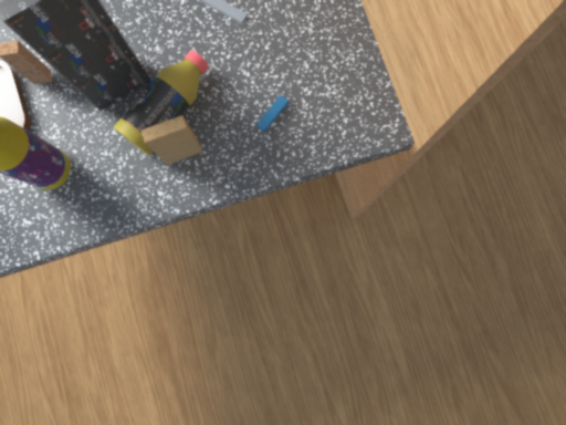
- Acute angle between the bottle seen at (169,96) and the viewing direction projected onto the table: 40 deg
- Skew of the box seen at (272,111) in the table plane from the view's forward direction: 42 deg
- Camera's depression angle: 81 deg
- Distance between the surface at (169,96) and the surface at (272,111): 0.131 m
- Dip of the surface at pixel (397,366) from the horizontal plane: 0 deg
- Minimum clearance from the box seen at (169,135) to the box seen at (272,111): 0.079 m
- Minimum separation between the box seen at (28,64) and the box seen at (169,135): 0.186 m
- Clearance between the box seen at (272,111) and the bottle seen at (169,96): 0.085 m
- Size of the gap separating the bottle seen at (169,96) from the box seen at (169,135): 0.005 m
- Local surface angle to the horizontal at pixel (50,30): 90 deg
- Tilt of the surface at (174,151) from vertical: 0 deg
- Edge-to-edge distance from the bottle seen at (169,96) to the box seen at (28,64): 0.126 m
